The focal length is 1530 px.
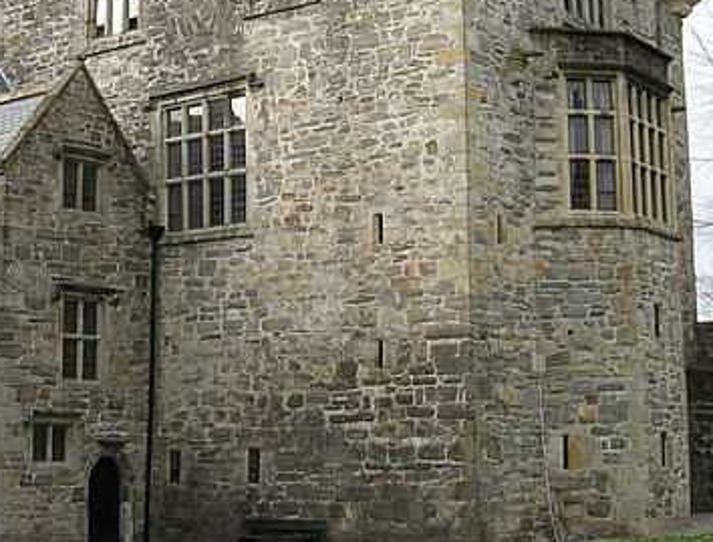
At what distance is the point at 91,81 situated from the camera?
26.9 meters

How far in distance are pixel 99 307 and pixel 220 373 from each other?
2447 millimetres

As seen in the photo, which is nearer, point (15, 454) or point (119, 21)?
point (15, 454)

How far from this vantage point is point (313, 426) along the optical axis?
2585 centimetres

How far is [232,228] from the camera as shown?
27.1 m

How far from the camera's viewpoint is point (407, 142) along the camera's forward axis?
82.6 feet

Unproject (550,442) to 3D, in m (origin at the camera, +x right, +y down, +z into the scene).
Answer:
(3.20, 2.82, 25.90)

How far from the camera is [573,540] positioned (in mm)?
25468

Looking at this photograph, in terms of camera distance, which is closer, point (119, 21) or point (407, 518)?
point (407, 518)

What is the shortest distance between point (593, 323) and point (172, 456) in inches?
307

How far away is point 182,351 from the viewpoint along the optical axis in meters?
27.6

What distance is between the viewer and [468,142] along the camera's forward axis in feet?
80.7

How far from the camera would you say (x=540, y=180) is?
26376 millimetres

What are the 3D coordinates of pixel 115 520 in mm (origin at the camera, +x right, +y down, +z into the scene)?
(-4280, 4430, 27313)

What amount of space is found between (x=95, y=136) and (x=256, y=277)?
150 inches

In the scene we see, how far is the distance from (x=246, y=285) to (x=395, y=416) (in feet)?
12.6

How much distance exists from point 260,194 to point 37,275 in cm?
419

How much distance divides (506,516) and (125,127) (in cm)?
1026

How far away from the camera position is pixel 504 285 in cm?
2530

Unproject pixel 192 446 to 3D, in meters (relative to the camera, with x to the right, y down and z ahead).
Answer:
(-2.92, 3.11, 27.32)
